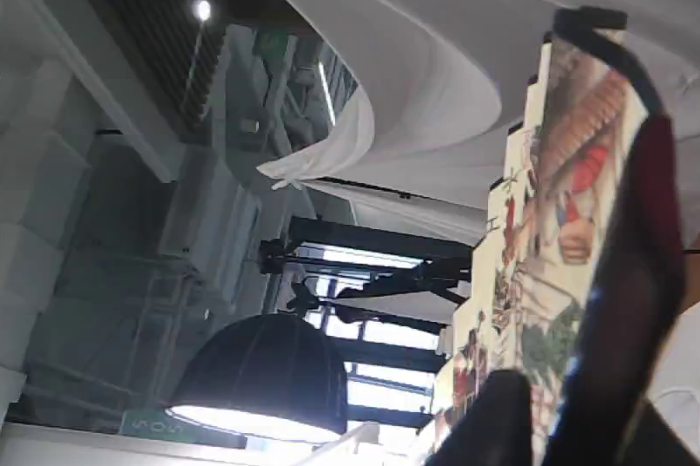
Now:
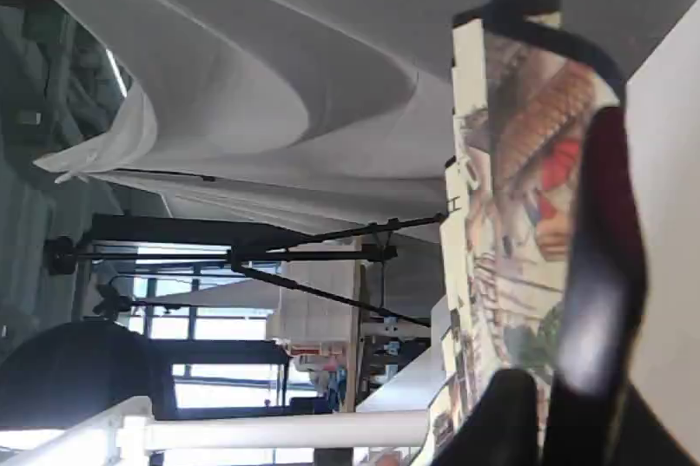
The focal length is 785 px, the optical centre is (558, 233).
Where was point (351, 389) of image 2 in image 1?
hidden
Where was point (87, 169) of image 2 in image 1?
[301, 177]
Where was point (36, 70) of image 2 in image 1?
[259, 83]
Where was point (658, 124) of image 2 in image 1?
out of view
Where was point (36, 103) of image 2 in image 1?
[256, 113]
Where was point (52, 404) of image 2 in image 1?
[241, 389]
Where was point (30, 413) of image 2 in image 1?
[222, 394]
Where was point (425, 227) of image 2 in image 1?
hidden
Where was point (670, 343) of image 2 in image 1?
out of view
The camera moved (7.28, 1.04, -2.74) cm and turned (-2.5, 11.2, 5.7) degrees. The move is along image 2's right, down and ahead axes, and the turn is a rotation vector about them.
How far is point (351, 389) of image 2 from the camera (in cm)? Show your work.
In image 1: hidden, so can't triangulate
Estimated depth ≈ 276.0 cm
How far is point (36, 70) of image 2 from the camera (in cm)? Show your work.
In image 1: (259, 83)
Lens distortion: small
With the camera's turn undone = (259, 83) rotated by (2.5, -11.2, -5.7) degrees = (45, 72)
Parallax in x = 45 − 36 = 9 px, too small to triangulate
Estimated depth ≈ 509.7 cm
